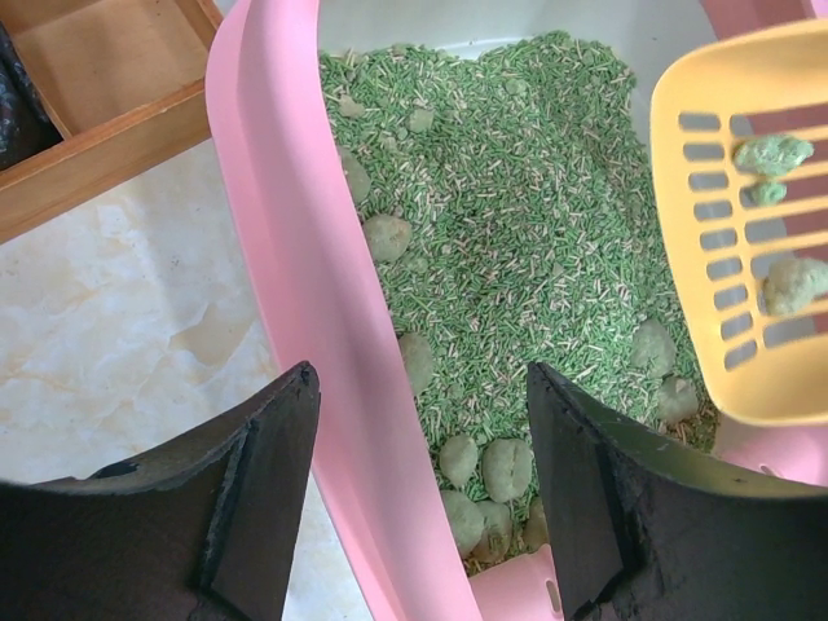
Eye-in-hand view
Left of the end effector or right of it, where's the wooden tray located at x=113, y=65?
left
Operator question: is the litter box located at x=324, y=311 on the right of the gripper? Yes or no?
No.
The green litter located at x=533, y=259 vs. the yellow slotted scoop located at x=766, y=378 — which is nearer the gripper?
yellow slotted scoop
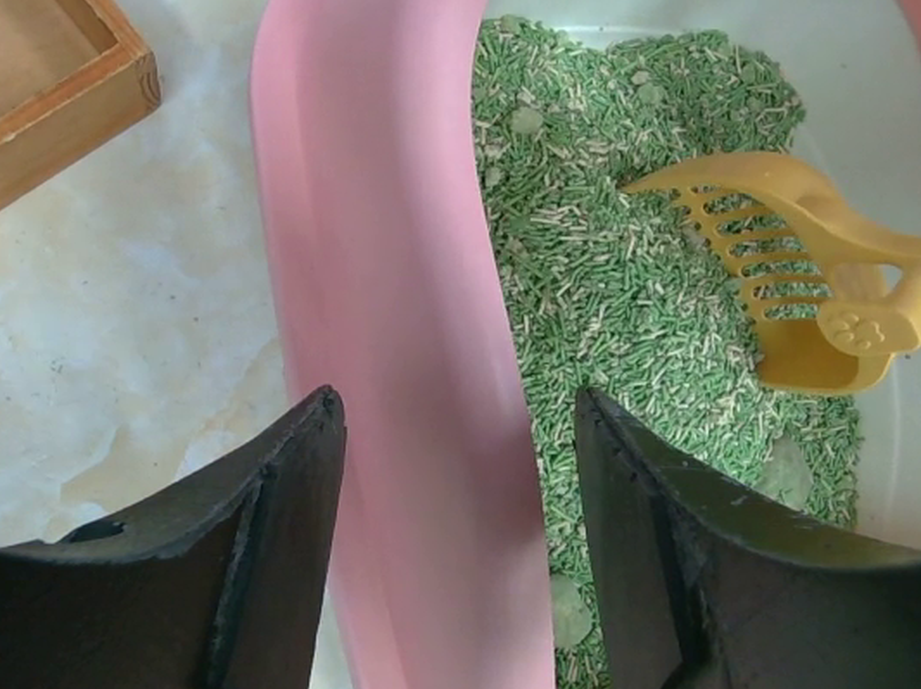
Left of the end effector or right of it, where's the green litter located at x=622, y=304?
right
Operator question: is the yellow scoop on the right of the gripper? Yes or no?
Yes.
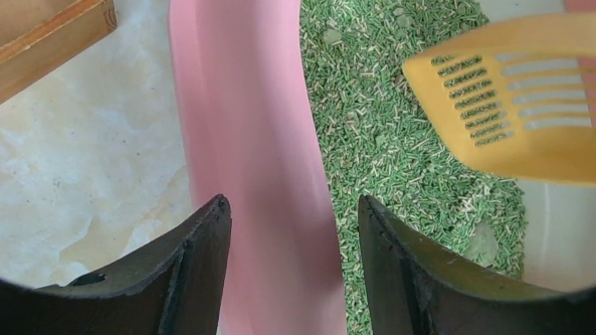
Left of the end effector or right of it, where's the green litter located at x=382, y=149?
right
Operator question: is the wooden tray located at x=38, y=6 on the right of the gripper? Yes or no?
No.
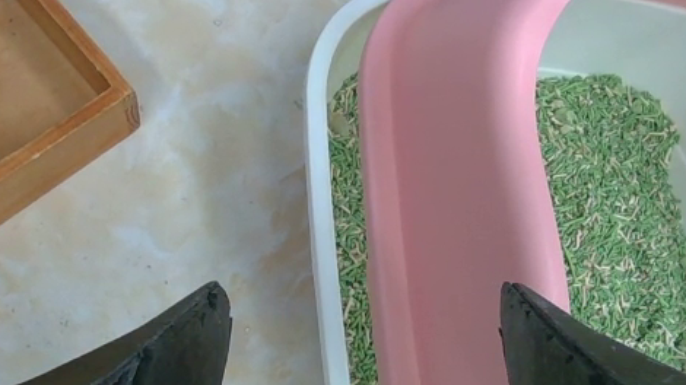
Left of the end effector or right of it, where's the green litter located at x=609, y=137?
right
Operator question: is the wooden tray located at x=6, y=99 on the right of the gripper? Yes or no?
No.
